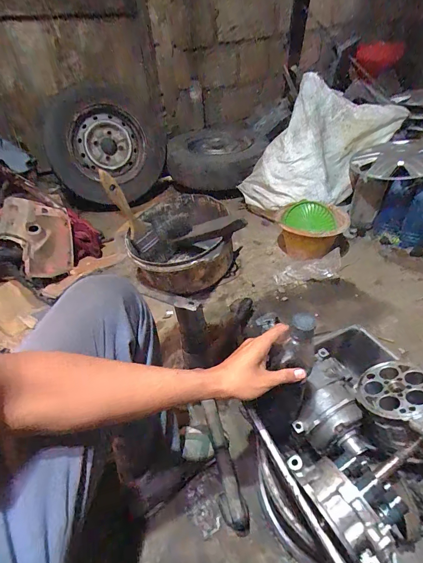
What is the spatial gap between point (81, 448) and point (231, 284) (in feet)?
2.76

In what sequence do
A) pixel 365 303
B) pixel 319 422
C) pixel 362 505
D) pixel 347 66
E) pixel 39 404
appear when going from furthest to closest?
1. pixel 347 66
2. pixel 365 303
3. pixel 319 422
4. pixel 362 505
5. pixel 39 404

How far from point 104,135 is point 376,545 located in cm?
159.2

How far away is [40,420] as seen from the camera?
33.1cm

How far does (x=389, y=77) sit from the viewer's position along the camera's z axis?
1.31 meters

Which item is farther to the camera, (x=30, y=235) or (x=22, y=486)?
(x=30, y=235)

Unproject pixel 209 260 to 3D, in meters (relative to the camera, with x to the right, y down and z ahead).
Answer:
(-0.003, -0.032, 0.493)

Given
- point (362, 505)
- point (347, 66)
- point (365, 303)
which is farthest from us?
point (347, 66)

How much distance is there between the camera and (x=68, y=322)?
1.486ft

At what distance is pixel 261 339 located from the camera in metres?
0.45

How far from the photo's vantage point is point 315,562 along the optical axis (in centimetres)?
59.0

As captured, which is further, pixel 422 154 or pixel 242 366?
pixel 422 154

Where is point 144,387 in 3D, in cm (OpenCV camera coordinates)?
(-8.1, 12.9, 38.9)

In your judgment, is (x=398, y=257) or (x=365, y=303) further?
(x=398, y=257)

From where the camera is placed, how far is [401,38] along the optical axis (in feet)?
4.03

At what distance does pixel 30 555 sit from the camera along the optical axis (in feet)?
1.08

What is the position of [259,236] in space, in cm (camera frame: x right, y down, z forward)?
(21.2, -19.9, 141.4)

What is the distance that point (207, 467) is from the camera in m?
0.71

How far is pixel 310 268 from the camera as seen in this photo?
113.7cm

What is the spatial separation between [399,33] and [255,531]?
1683 mm

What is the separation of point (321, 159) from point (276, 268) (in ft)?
1.53

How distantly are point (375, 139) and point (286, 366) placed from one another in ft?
4.11

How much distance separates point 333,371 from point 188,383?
0.29 meters
